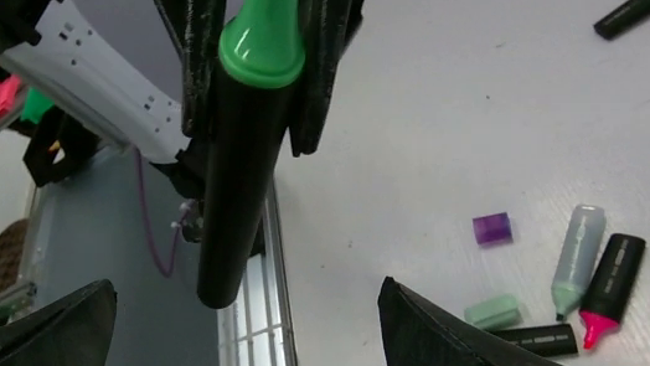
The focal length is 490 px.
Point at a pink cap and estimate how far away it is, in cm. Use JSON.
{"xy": [598, 325], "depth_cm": 36.8}
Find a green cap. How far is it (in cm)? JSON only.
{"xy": [262, 52], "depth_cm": 8.2}
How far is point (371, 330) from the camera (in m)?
0.488
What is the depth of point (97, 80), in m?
0.465
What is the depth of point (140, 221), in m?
0.801
